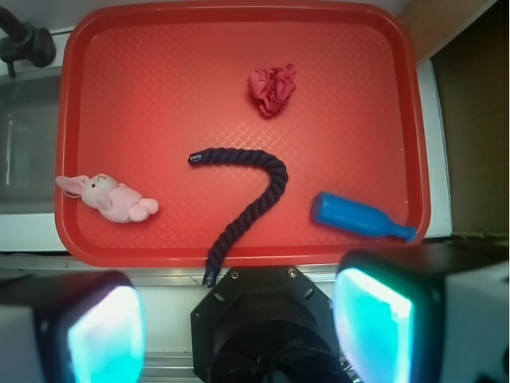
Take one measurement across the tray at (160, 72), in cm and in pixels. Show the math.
Real size ≈ 40.9 cm
Edge pixels: (58, 137), (422, 128)
Size in the image = √((422 - 58)² + (137 - 128)²) = 364 px
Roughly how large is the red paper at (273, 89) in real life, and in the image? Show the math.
Real size ≈ 5.1 cm
Edge pixels: (270, 68), (277, 113)
Size in the image = √((277 - 270)² + (113 - 68)²) = 46 px
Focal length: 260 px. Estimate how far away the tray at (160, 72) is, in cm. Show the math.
Depth = focal length · real size / size in the image = 260 · 40.9 / 364 = 29.2 cm
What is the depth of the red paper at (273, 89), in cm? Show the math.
Depth = focal length · real size / size in the image = 260 · 5.1 / 46 = 28.8 cm
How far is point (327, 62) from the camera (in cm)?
30.5
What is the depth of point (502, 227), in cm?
23.7
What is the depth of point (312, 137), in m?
0.298
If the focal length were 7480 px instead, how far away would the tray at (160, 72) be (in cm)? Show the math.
Depth = focal length · real size / size in the image = 7480 · 40.9 / 364 = 840.5 cm
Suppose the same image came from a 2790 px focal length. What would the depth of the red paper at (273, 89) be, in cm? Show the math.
Depth = focal length · real size / size in the image = 2790 · 5.1 / 46 = 309.3 cm
